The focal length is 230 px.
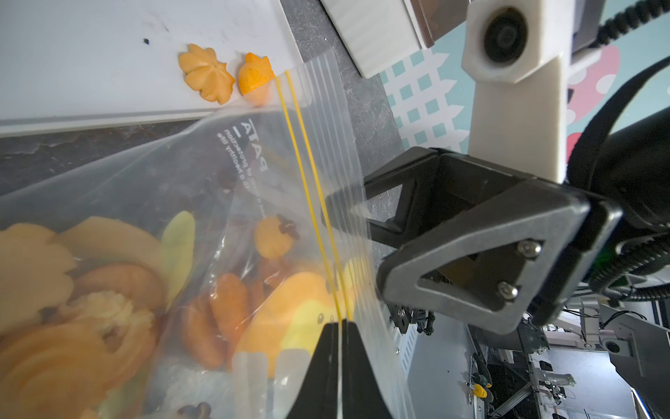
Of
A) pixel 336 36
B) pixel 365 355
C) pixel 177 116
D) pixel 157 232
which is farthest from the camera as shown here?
pixel 336 36

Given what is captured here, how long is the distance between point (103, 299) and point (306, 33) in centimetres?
37.3

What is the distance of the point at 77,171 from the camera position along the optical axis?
4.88 inches

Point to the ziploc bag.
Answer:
(253, 173)

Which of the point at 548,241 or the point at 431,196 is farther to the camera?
the point at 431,196

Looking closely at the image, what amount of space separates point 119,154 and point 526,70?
218 millimetres

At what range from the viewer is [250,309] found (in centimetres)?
15.9

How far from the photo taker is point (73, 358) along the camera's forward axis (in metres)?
0.098

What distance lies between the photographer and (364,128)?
0.442 m

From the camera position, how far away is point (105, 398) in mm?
106

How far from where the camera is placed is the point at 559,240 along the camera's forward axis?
89 millimetres

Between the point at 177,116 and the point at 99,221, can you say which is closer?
the point at 99,221

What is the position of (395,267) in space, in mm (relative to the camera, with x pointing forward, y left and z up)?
(85, -21, -22)

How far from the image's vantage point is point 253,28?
0.255 meters

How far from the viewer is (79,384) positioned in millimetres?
98

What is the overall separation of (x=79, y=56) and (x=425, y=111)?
628 millimetres

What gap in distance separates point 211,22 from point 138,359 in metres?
0.245

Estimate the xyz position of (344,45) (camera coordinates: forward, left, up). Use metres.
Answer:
(0.449, -0.013, 0.284)
